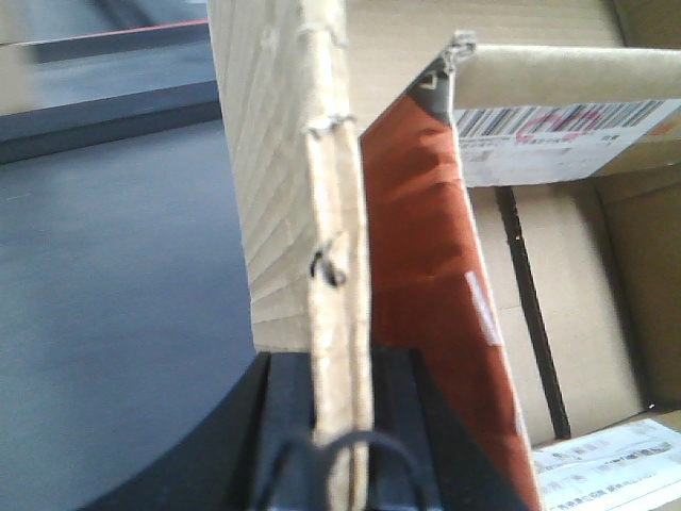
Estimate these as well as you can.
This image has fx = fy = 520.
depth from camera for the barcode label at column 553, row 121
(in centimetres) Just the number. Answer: 22.3
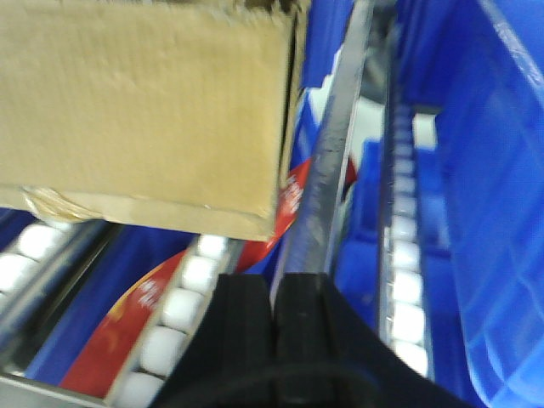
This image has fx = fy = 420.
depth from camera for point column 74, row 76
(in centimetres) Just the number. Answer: 28.3
